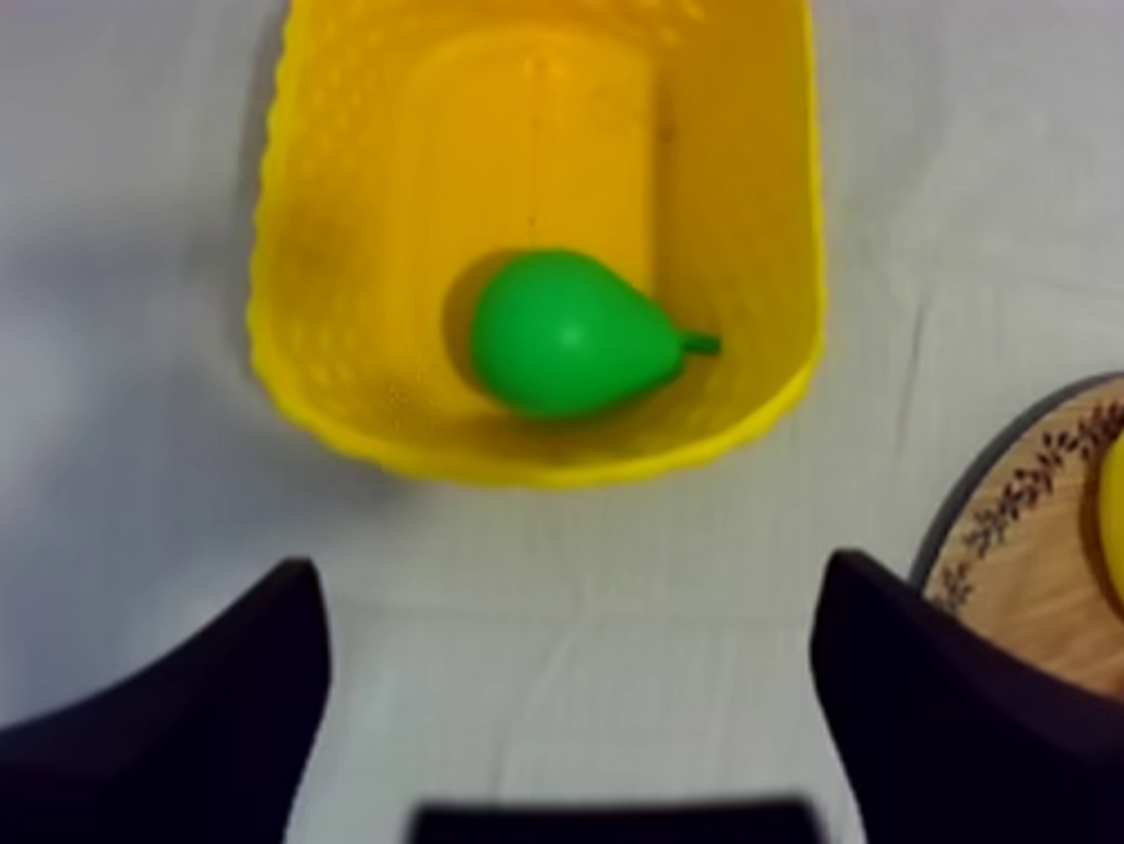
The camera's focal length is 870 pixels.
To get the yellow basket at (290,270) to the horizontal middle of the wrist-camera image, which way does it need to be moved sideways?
Right
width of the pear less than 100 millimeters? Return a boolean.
True
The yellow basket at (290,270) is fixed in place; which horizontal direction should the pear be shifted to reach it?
Left
